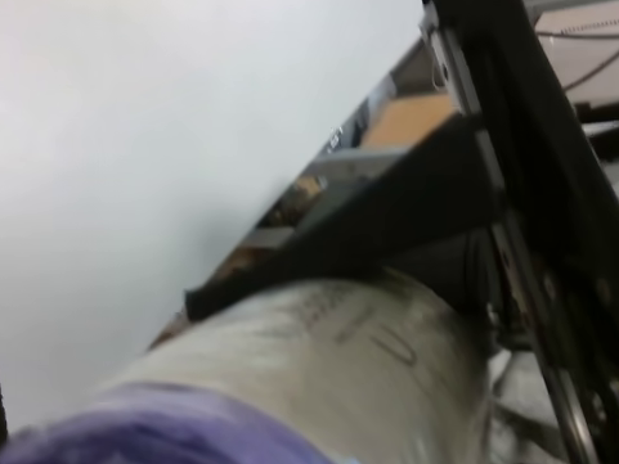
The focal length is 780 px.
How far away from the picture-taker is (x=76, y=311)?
15.97 inches

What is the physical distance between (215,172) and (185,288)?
0.077 m

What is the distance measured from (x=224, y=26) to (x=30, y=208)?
0.625 ft

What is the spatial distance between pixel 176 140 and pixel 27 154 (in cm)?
10.5

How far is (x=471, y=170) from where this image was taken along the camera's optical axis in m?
0.162

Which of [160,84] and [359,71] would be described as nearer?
[160,84]

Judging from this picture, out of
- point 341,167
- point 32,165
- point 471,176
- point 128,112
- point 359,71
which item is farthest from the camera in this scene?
point 341,167

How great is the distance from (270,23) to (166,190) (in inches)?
6.29

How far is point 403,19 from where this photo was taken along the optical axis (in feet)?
2.341

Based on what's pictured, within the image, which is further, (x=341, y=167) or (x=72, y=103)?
(x=341, y=167)

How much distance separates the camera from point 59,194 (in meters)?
0.398

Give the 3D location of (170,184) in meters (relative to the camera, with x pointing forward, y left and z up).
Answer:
(0.462, 0.082, 0.028)

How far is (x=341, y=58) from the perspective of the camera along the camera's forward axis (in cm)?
62.4

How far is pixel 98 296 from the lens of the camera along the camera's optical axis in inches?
16.45

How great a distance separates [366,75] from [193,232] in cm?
25.0

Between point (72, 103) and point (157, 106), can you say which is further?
point (157, 106)

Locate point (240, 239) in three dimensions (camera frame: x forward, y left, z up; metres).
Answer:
(0.516, 0.046, -0.005)

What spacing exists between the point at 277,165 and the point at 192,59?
0.105 meters

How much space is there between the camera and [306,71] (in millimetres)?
583

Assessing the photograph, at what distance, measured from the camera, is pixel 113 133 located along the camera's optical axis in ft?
1.401

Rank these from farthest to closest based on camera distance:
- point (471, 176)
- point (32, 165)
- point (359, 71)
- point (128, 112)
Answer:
1. point (359, 71)
2. point (128, 112)
3. point (32, 165)
4. point (471, 176)

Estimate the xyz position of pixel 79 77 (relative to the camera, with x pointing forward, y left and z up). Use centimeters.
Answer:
(40.8, 12.0, 8.1)

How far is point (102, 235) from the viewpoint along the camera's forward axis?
1.377ft
